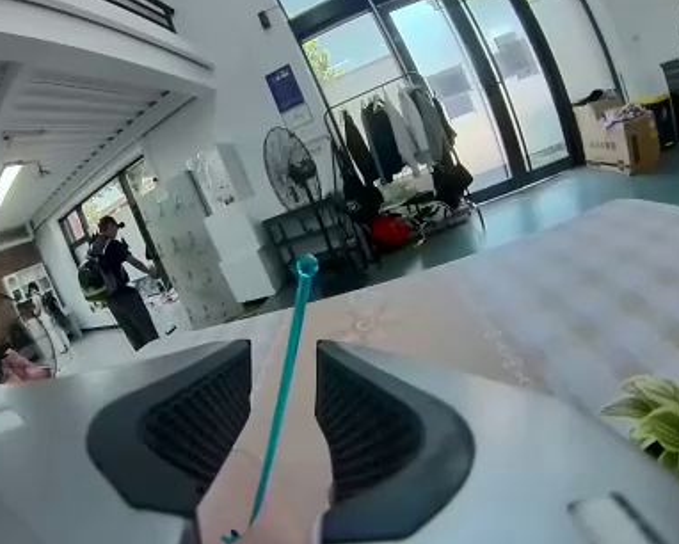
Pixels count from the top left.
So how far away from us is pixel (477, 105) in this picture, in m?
2.42 m

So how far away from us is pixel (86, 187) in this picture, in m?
3.00 m

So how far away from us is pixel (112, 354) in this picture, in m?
3.14 m

